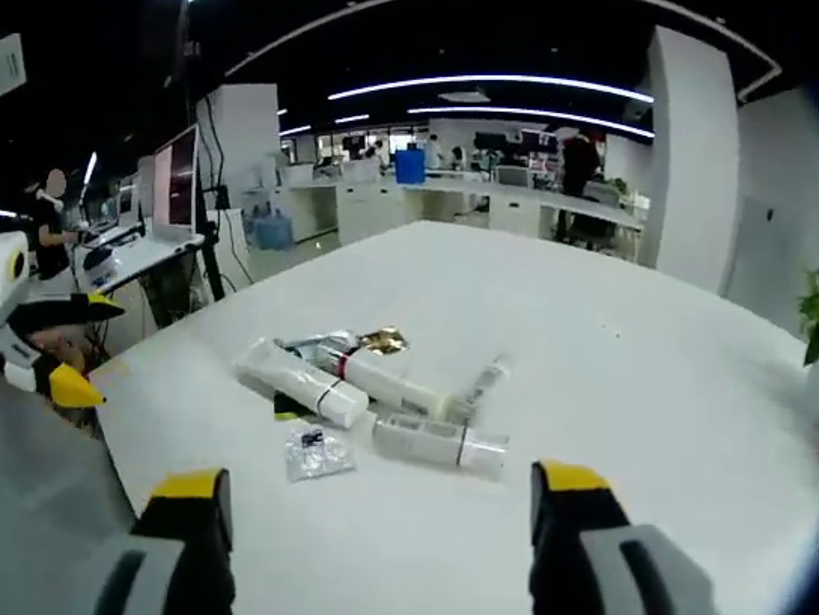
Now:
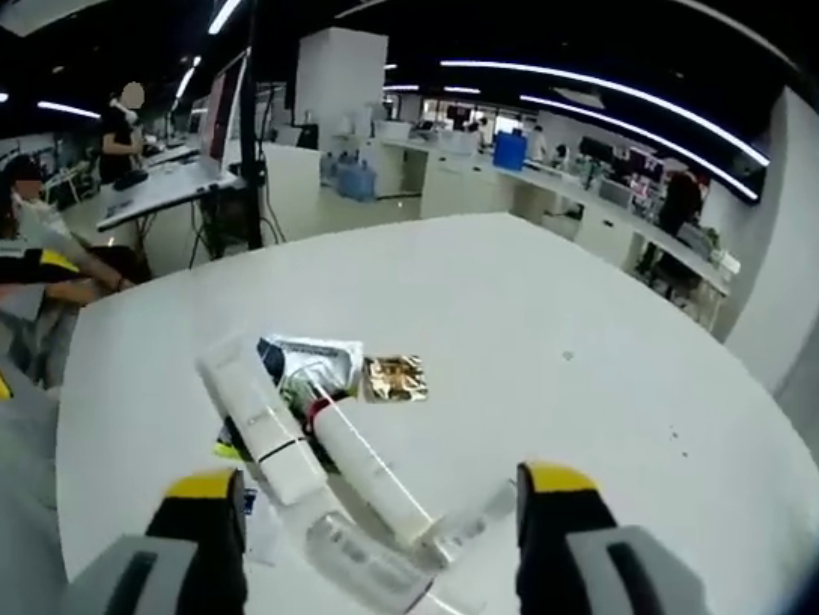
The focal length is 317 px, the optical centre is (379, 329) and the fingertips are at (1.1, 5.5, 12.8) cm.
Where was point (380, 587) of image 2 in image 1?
[435, 439]
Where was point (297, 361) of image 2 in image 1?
[308, 349]
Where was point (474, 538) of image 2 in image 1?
[479, 397]
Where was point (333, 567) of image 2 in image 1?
[397, 446]
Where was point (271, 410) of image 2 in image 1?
[308, 375]
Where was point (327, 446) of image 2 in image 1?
[359, 381]
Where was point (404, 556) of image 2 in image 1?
[440, 422]
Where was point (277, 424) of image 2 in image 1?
[315, 383]
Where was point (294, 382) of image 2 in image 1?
[315, 354]
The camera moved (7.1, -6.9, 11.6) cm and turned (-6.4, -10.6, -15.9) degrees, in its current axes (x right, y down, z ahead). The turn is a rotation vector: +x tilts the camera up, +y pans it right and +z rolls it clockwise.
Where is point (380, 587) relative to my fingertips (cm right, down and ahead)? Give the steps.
In image 1: (435, 439)
Lens distortion: too large to triangulate
Depth by eye ≈ 14.0 cm
Right of the camera ≈ 0.0 cm
Down from the camera ≈ 15.1 cm
Offset = (right, down, depth) - fingertips = (0.0, 15.1, 14.0) - (1.1, 5.5, 12.8) = (-1.1, 9.6, 1.2) cm
Between the fingers? no
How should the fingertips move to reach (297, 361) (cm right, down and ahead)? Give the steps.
In image 1: (308, 349)
Lens distortion: small
Corrected for the turn = (308, 349) rotated by (6.4, 10.6, 15.9) degrees = (369, 302)
Parallax in x = 369 - 297 = 72 px
Pixels from centre = 369 - 379 = -10 px
Depth = (focal length × move right - pixels from centre × move ahead) / parallax = (317 × 7.1 - (-10) × 11.6) / 72 = (2250.7 - (-116)) / 72 = 2366.7 / 72 = 32.9 cm
Right of the camera ≈ -8.8 cm
Down from the camera ≈ 3.4 cm
Offset = (right, down, depth) - fingertips = (-8.8, 3.4, 32.9) - (1.1, 5.5, 12.8) = (-9.9, -2.1, 20.1) cm
Between the fingers? no
